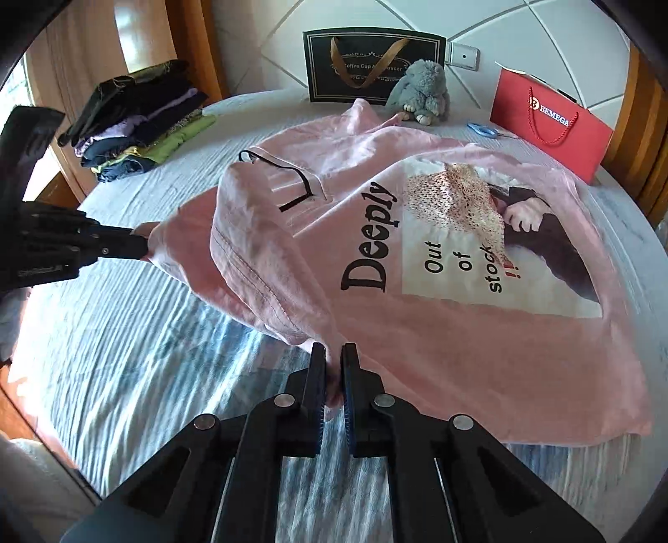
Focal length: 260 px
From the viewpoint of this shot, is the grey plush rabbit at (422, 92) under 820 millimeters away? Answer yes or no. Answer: yes
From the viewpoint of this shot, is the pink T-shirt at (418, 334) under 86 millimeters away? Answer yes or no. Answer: no
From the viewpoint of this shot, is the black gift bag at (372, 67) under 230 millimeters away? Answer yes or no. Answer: no
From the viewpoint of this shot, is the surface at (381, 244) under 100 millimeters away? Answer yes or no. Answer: no
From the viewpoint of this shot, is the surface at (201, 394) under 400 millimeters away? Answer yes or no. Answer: yes
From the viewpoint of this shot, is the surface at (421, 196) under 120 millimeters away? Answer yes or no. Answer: no
